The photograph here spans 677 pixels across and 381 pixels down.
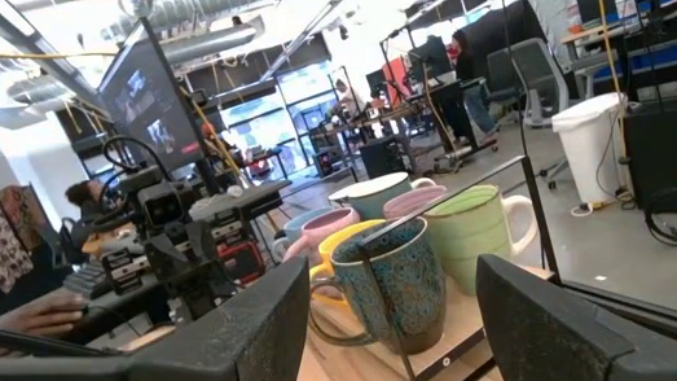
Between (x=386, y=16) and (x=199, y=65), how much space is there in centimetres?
242.2

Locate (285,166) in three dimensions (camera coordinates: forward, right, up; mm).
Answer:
(5317, -655, 297)

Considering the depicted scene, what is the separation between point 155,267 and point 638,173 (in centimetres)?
234.0

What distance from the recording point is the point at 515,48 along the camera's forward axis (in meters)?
3.492

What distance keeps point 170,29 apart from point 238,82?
990 millimetres

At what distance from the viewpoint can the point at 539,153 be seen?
3.980 metres

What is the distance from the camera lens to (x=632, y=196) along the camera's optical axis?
2.339 m

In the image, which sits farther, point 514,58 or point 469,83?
point 469,83

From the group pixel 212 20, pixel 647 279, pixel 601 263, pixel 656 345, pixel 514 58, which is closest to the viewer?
pixel 656 345

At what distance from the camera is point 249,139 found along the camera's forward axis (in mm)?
5280

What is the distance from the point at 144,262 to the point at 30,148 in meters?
5.008

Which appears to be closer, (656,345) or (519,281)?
(656,345)

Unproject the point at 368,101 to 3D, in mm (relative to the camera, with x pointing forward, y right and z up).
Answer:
(5149, 371, 1080)

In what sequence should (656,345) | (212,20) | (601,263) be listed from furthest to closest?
(212,20) → (601,263) → (656,345)

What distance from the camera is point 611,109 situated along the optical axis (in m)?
2.276

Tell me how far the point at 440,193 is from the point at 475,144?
405.2cm

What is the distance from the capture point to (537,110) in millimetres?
3558

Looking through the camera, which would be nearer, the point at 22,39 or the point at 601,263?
the point at 601,263

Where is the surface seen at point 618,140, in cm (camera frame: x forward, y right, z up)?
(231.8, 160.1, 28.6)

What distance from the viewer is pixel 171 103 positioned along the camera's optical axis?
45.40 inches

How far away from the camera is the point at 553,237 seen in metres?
2.375

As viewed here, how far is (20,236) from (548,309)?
16.128 feet

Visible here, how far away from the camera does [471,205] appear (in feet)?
1.526
